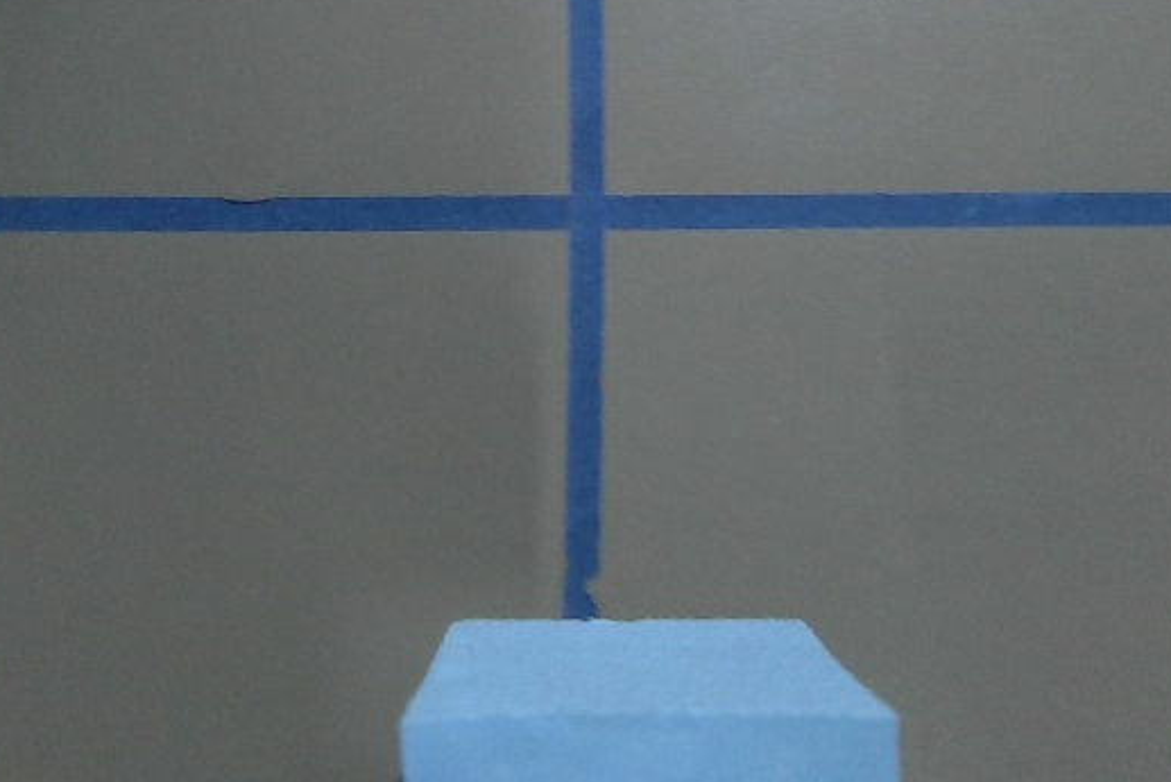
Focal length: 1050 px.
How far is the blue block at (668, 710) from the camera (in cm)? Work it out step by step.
Real size ≈ 6.0 cm
Opposite edges: (408, 710), (891, 710)
Apparent size = 891 − 408 = 483 px
Depth = focal length × real size / apparent size = 1050 × 6.0 / 483 = 13.0 cm
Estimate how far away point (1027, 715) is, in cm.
29.2
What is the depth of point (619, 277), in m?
0.30
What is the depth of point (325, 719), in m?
0.28
